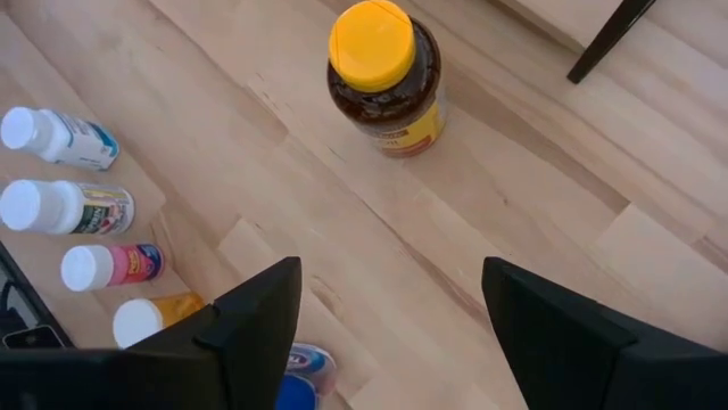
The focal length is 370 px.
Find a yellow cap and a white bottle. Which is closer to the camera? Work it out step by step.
Yellow cap: pixel (372, 32), depth ~ 19.7 cm
White bottle: pixel (66, 140), depth ~ 35.0 cm
Comparison: 19.7 < 35.0
Closer to the camera: yellow cap
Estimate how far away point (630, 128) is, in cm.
28.5
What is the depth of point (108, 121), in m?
0.41
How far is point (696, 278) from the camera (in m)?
0.27
